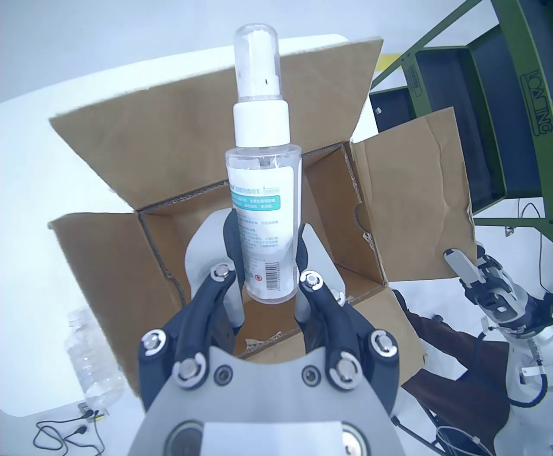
**Judging by the image, how wide do you think the spray bottle seen at 264,165 is?**
0.037 meters.

**What's your best estimate of how long the spray bottle seen at 264,165 is?**
0.142 meters.

**How do the spray bottle seen at 264,165 and the cardboard box seen at 389,200 compare, which is closer to the camera?**
The spray bottle.

